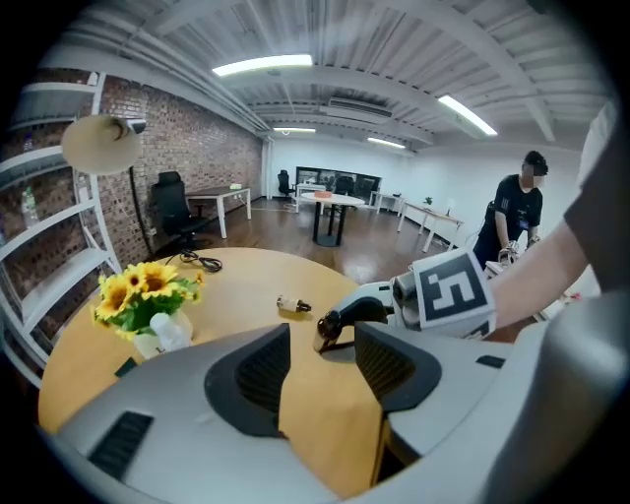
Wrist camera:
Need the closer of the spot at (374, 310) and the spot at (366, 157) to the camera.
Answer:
Pretty sure it's the spot at (374, 310).
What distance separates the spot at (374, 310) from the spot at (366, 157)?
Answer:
Somewhere around 6.29 metres.
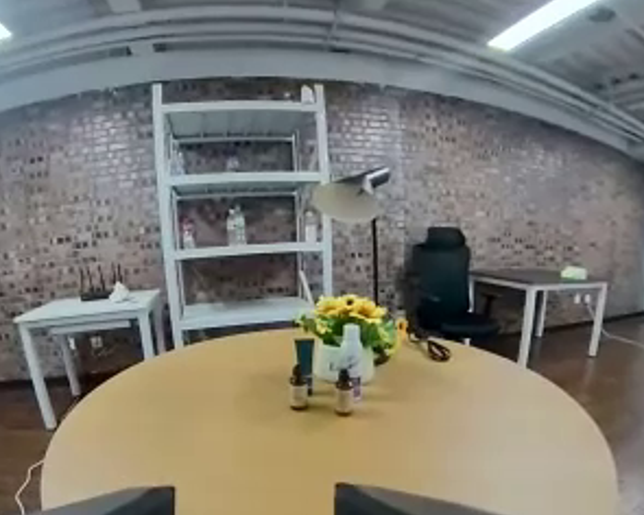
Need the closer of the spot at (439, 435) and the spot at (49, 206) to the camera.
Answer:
Pretty sure it's the spot at (439, 435).
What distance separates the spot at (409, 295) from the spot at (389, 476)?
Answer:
Somewhere around 2.73 metres.
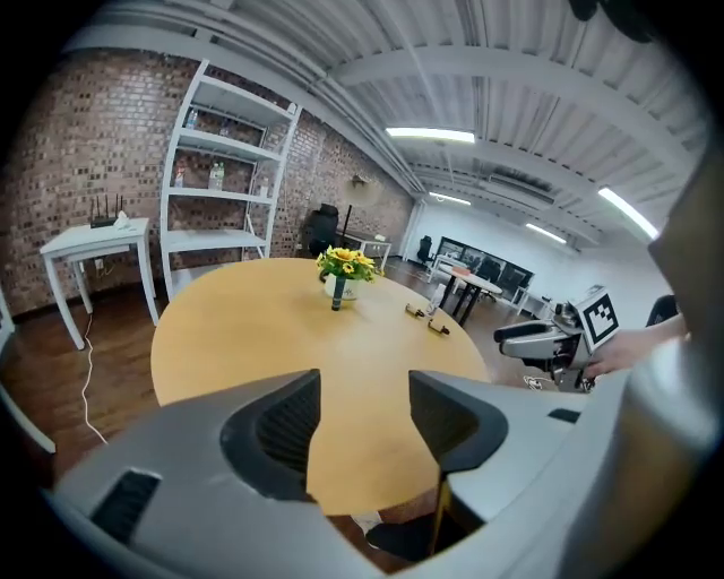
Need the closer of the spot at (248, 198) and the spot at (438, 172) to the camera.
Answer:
Pretty sure it's the spot at (248, 198).
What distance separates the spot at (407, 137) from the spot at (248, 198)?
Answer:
Somewhere around 3.01 metres.
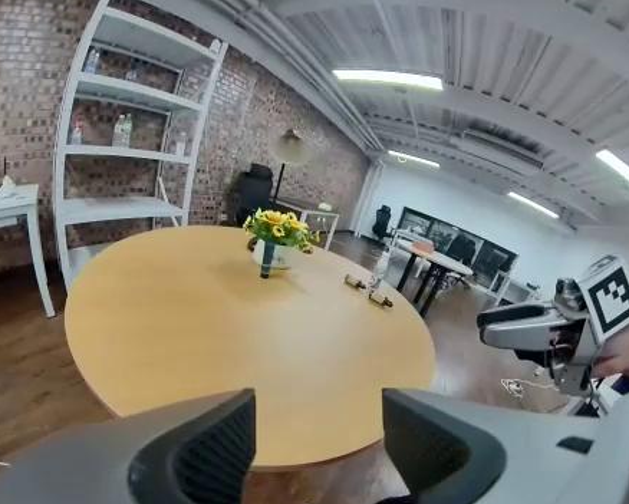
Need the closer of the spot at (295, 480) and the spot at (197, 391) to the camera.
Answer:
Pretty sure it's the spot at (197, 391).
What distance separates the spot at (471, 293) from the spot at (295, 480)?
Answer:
Somewhere around 5.46 metres.
